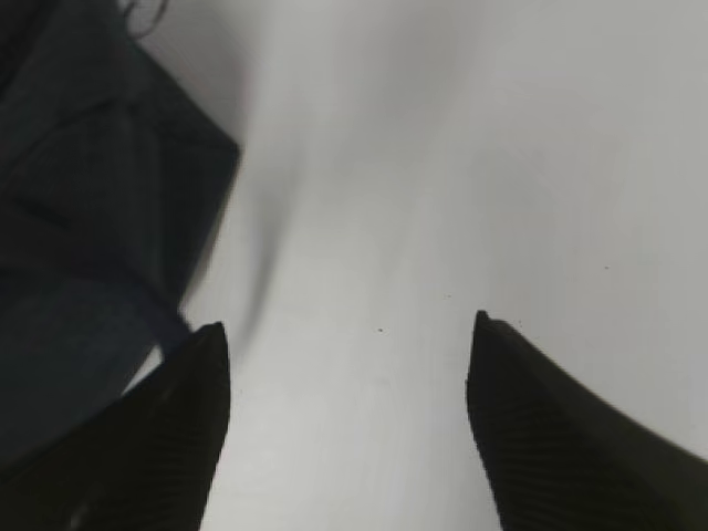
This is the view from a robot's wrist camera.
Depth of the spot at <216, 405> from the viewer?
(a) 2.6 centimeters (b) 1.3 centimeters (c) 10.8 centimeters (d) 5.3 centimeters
(c)
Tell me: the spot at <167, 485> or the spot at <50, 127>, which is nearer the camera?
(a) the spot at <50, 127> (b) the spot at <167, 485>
(b)
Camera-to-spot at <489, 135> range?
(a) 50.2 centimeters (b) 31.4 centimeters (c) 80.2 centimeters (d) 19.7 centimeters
(b)
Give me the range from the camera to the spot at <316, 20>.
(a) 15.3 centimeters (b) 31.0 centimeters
(b)
